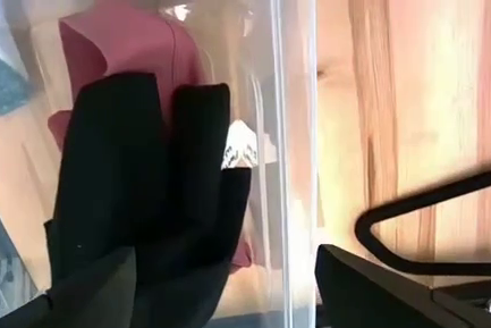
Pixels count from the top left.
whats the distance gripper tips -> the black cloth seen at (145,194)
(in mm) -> 89
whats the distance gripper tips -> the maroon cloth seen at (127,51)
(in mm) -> 132
